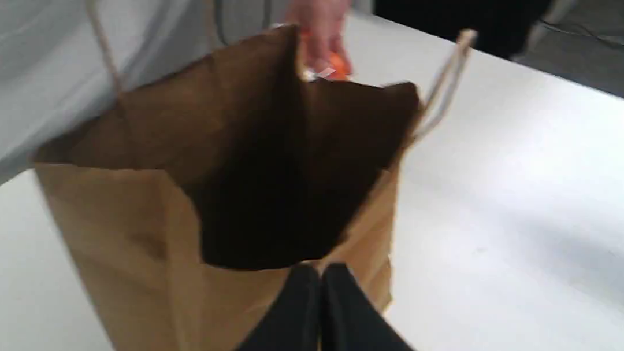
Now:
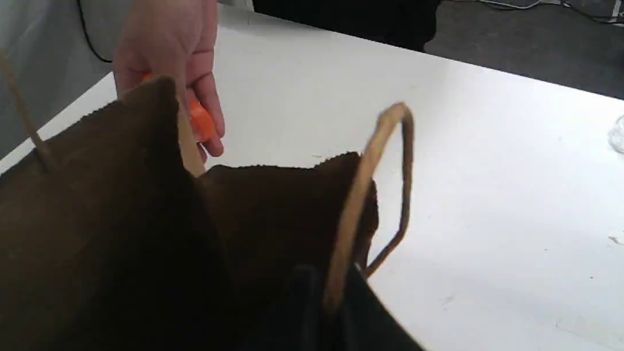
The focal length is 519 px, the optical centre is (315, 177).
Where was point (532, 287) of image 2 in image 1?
[555, 250]
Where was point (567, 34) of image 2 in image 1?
out of view
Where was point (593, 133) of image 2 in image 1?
out of view
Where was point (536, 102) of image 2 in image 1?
[600, 111]
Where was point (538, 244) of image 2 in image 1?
[569, 220]
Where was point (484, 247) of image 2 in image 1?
[521, 215]
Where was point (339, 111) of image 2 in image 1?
hidden
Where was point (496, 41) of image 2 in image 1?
[603, 76]
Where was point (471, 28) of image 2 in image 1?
[579, 60]
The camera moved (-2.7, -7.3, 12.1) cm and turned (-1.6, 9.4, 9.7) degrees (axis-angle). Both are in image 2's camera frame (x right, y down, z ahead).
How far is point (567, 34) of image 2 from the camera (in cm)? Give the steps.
Same point in image 1: out of view, so can't triangulate
Depth by eye ≈ 221.9 cm
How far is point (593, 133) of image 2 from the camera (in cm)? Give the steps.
Same point in image 1: out of view, so can't triangulate
Depth by eye ≈ 61.5 cm
